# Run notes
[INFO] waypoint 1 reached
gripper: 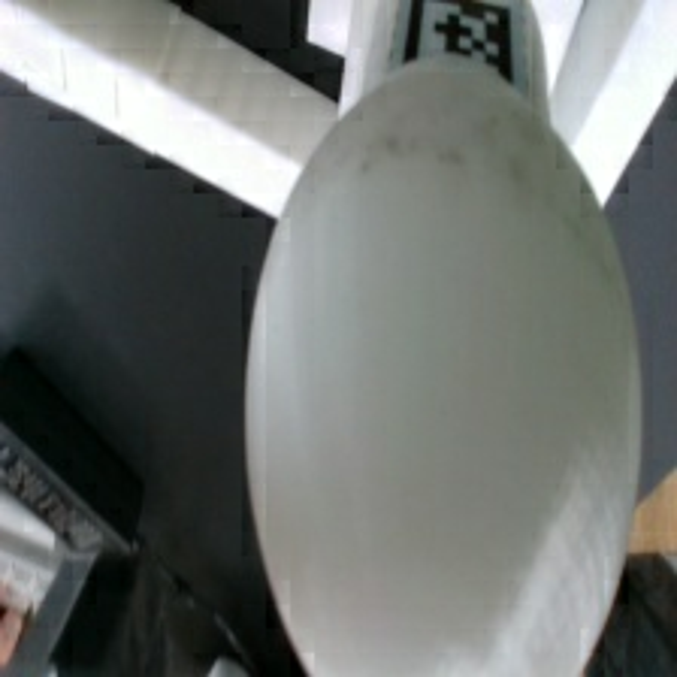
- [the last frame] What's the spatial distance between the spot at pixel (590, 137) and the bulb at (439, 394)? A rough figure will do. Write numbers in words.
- Fourteen centimetres.
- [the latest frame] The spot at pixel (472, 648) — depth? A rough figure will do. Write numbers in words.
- Six centimetres.
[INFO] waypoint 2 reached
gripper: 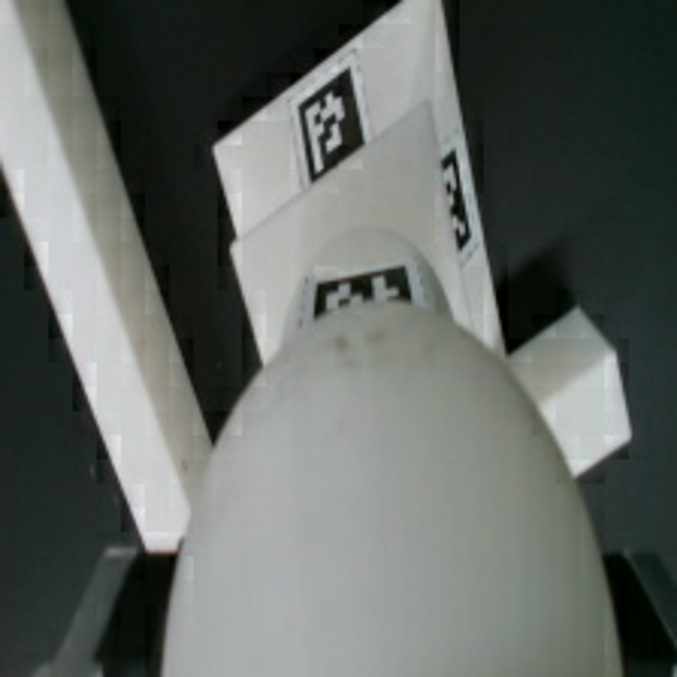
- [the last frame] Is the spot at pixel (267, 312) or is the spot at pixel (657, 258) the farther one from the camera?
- The spot at pixel (657, 258).
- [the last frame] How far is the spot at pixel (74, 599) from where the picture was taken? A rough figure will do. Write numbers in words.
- Twenty-two centimetres.
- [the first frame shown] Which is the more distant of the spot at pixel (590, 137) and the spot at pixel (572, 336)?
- The spot at pixel (590, 137).
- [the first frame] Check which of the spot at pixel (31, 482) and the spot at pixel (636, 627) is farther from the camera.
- The spot at pixel (31, 482).
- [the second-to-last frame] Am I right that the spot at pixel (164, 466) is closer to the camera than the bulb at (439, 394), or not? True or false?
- False.
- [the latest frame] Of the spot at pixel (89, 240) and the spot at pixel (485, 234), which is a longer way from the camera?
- The spot at pixel (485, 234).
